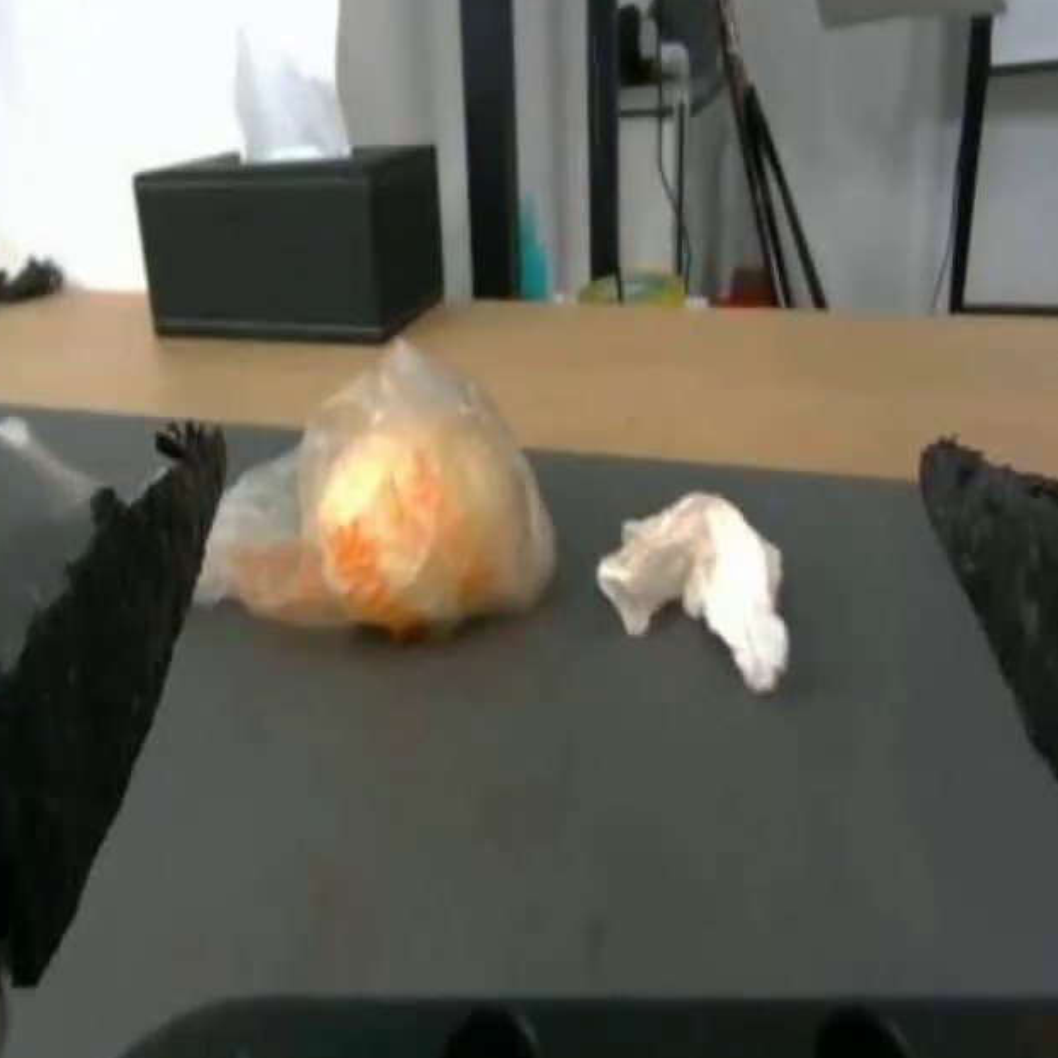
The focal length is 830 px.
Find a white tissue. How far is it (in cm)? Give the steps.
Location: (694, 553)
Opposite edges: (623, 541), (776, 612)
Apparent span = sqrt((776 - 623)^2 + (612 - 541)^2) = 169 px
True span: about 5.4 cm
Depth = focal length * true span / apparent span = 830 * 5.4 / 169 = 26.5 cm
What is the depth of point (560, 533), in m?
0.327
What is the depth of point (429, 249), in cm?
67.8
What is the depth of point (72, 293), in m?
0.797
